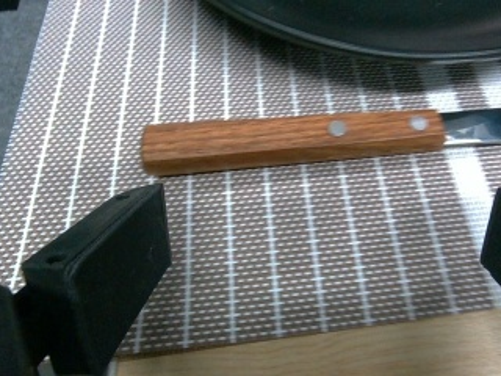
Q1. To move the wooden handle at (187, 148) onto the spot where the knife at (215, 144) is, which way and how far in camera left/right, up/down and forward/back? (in centimeters)
A1. right by 0.8 centimeters, then up by 0.1 centimeters, then forward by 0.1 centimeters

Q2. Quick check: is the wooden handle more than 3 centimeters wide? (yes/no)
A2. no

